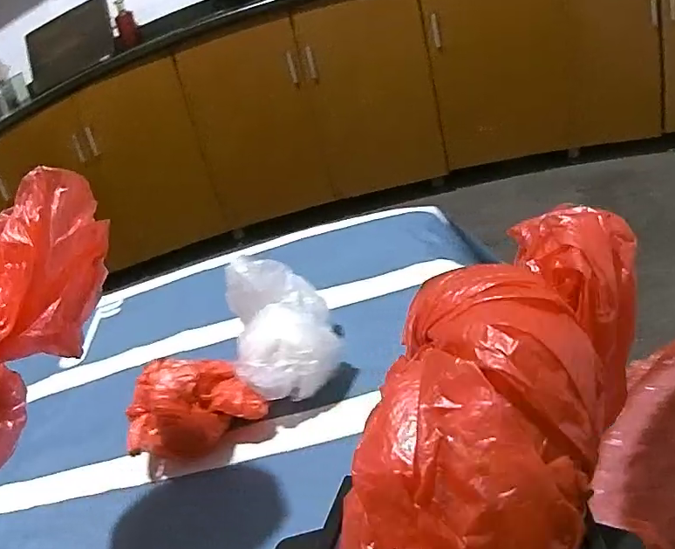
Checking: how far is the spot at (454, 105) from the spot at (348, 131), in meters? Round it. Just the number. 0.3
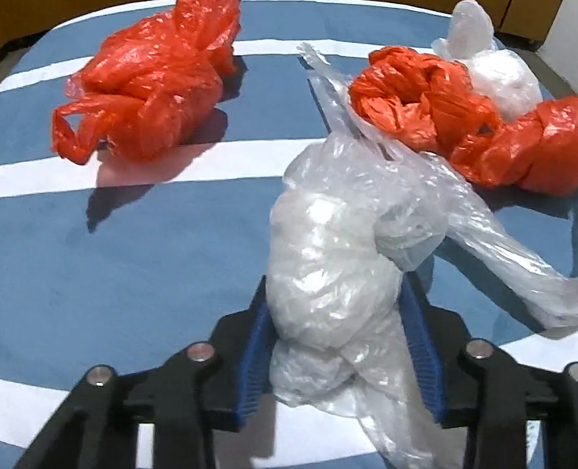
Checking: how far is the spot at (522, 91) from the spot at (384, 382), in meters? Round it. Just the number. 0.2
